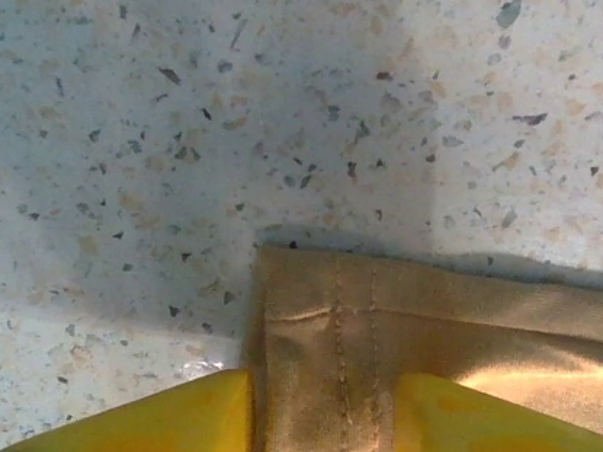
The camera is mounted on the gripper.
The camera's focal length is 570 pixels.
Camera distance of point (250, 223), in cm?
Looks like 9.4 centimetres.
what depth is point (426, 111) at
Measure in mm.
Its depth is about 86 millimetres.
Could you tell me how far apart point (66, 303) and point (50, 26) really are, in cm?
About 4.7 centimetres.
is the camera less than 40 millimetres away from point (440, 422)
no
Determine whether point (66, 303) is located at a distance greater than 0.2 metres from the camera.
no
